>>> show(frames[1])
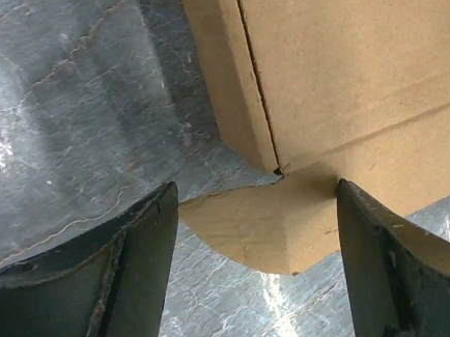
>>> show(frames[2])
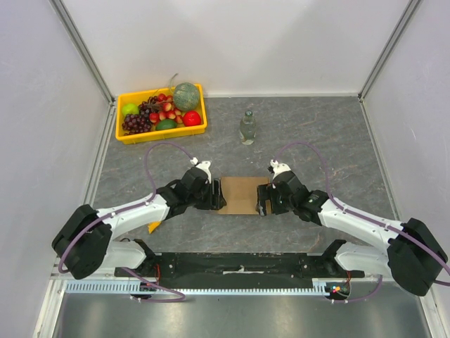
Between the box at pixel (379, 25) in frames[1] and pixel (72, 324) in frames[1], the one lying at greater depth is the box at pixel (379, 25) in frames[1].
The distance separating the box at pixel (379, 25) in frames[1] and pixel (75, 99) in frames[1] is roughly 11.4 cm.
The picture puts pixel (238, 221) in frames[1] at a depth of 15.6 cm.
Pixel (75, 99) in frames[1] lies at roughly 15.7 cm from the camera.
